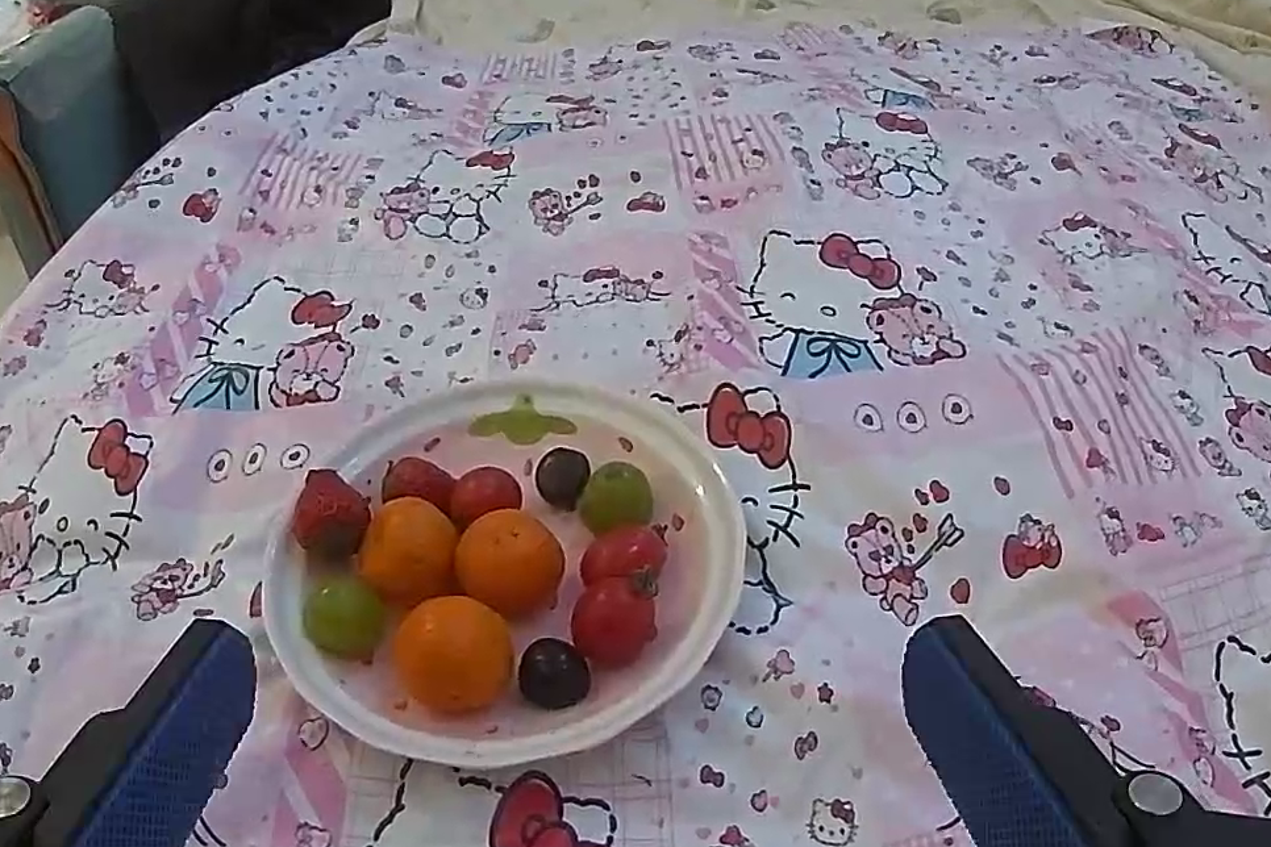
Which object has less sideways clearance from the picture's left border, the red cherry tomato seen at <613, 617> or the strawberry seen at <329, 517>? the strawberry
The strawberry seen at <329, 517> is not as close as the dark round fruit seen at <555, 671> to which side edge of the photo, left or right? right
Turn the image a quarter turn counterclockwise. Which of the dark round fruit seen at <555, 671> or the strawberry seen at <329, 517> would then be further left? the strawberry
